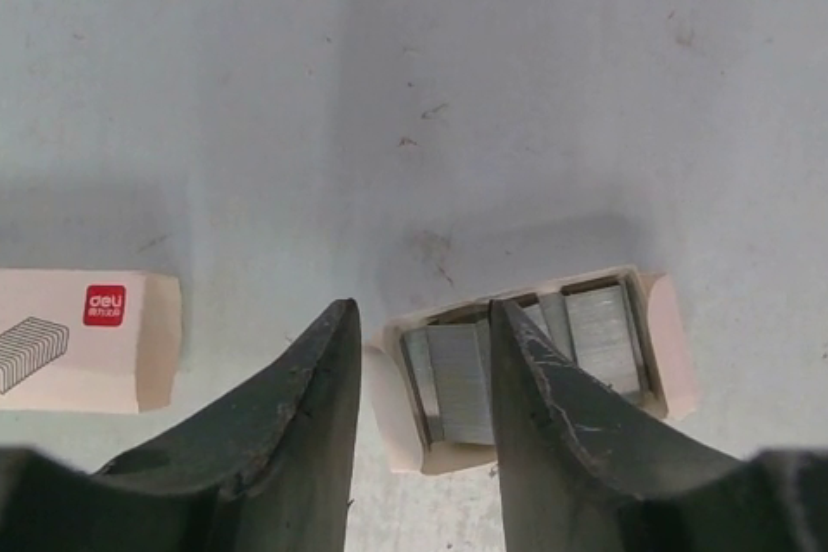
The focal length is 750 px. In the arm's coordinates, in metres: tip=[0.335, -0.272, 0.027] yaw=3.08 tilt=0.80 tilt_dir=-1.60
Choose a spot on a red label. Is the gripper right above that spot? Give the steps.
Red label: at (104, 296)
Going straight down, the gripper lands at: (425, 307)
Error right in the image ≈ -0.064 m
Error up in the image ≈ 0.005 m
Image right, in the arm's axes = (cos(yaw), sin(yaw)) = (cos(3.08), sin(3.08)) = (-0.998, 0.062)
Image up, in the arm's axes = (-sin(yaw), cos(yaw)) = (-0.062, -0.998)
Move = error right × image right + error up × image up = -0.064 × (-0.998, 0.062) + 0.005 × (-0.062, -0.998) = (0.064, -0.009) m
Goal = tip + move = (0.335, -0.272) + (0.064, -0.009) = (0.399, -0.281) m
Distance to move = √(0.064² + (-0.009)²) = 0.065 m
Lined up (within 0.02 m)? 0.065 ≥ 0.02, so no
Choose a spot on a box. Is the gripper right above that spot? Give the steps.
Box: at (16, 340)
Going straight down, the gripper lands at: (425, 307)
Error right in the image ≈ -0.083 m
Error up in the image ≈ -0.004 m
Image right, in the arm's axes = (cos(yaw), sin(yaw)) = (cos(3.08), sin(3.08)) = (-0.998, 0.062)
Image up, in the arm's axes = (-sin(yaw), cos(yaw)) = (-0.062, -0.998)
Move = error right × image right + error up × image up = -0.083 × (-0.998, 0.062) + (-0.004) × (-0.062, -0.998) = (0.083, -0.001) m
Goal = tip + move = (0.335, -0.272) + (0.083, -0.001) = (0.418, -0.273) m
Distance to move = √(0.083² + (-0.001)²) = 0.083 m
Lined up (within 0.02 m)? 0.083 ≥ 0.02, so no
